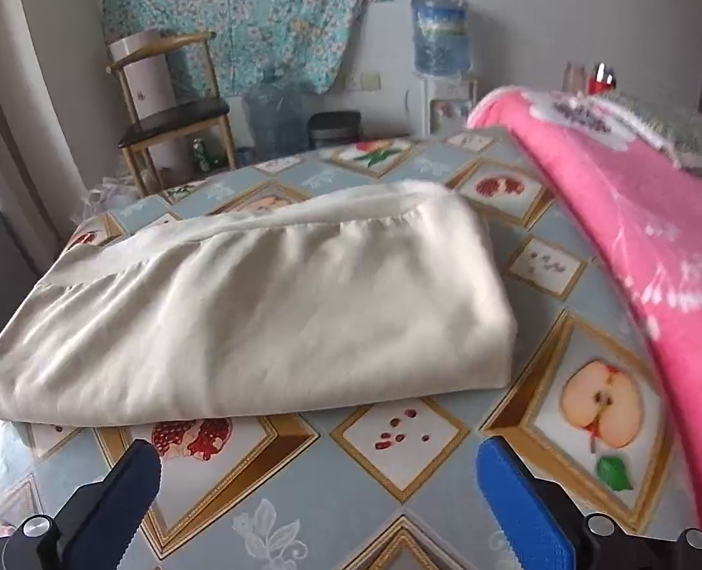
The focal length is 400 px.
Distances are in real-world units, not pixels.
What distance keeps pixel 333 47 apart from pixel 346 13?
18.8 centimetres

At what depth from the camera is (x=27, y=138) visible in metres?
1.179

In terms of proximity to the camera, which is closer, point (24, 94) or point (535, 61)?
point (24, 94)

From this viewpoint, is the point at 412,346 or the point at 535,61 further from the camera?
the point at 535,61

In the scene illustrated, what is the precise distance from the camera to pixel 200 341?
257 mm

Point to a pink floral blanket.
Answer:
(694, 274)

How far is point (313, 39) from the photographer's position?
1.614 meters

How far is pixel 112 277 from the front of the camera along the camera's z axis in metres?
0.349

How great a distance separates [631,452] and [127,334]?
384 mm

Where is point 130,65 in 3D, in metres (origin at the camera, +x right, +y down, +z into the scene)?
(-0.921, -1.004, 1.335)

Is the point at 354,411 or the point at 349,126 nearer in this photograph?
the point at 354,411

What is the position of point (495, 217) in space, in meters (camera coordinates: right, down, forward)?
(0.150, -0.074, 0.390)

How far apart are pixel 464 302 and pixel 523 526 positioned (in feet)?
0.686

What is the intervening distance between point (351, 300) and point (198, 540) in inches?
7.82

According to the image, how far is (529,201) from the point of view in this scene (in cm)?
40.5

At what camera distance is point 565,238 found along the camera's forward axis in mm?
351

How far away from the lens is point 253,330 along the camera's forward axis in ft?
0.887

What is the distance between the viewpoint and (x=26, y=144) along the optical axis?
1197 millimetres
